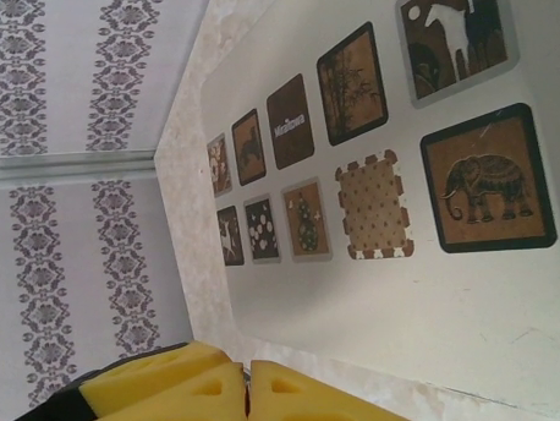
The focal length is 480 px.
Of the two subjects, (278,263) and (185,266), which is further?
(185,266)

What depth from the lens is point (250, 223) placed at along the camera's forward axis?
29.3 centimetres

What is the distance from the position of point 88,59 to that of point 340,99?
1.716 feet

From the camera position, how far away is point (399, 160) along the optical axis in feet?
0.575

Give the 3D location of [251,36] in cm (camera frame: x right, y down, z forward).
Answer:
(-1.6, -9.6, 26.4)

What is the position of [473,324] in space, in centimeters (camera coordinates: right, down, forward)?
(6.0, 3.6, 15.6)

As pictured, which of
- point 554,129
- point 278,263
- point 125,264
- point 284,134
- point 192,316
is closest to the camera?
point 554,129

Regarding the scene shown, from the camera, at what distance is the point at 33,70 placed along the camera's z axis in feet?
1.982

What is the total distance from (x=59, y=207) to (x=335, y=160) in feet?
2.317

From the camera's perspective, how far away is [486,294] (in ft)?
0.493

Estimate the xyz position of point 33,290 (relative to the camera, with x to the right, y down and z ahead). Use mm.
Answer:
(-386, 126, 723)

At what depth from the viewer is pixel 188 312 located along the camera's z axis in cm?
73.0

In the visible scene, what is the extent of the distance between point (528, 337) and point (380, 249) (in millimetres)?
62

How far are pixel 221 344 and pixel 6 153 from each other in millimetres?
476

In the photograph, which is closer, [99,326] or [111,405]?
[111,405]

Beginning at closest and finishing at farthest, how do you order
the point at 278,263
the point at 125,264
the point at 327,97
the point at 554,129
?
the point at 554,129 < the point at 327,97 < the point at 278,263 < the point at 125,264

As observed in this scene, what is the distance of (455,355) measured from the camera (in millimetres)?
164

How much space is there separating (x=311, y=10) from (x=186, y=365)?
0.515 feet

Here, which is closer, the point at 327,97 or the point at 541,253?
the point at 541,253

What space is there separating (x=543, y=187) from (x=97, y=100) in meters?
0.681

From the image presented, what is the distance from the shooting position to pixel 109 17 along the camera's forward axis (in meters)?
0.564

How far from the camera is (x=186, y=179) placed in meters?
0.666

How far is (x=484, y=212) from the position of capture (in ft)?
0.482
